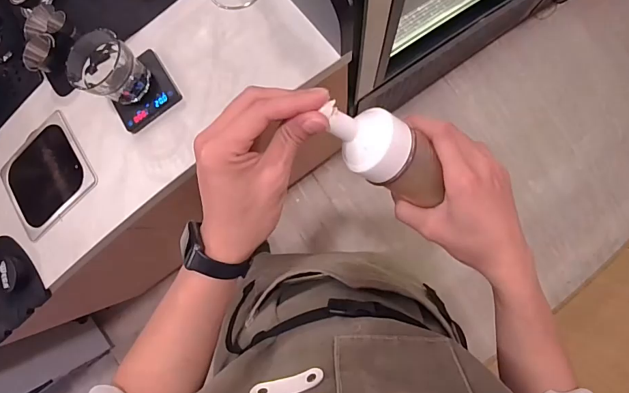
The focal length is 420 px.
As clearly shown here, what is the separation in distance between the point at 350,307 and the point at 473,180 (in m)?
0.19

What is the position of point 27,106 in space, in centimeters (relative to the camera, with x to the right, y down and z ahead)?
(-49.4, -17.0, 59.9)

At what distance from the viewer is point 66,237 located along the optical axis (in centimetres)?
57.9

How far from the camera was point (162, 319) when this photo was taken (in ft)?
1.11

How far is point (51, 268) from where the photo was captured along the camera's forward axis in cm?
58.0

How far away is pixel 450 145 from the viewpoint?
1.072ft

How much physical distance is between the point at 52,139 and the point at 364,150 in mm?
546

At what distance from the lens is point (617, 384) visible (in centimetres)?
67.8

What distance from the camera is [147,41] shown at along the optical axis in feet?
1.92

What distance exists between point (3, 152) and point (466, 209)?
73.3cm

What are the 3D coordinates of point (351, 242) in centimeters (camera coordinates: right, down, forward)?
(13.0, 16.2, 147.9)

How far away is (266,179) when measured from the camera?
29.6 centimetres

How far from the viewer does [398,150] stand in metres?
0.31

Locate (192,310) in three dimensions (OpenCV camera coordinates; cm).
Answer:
(-10.2, 9.5, 33.3)

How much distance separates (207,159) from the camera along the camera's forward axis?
28.0cm
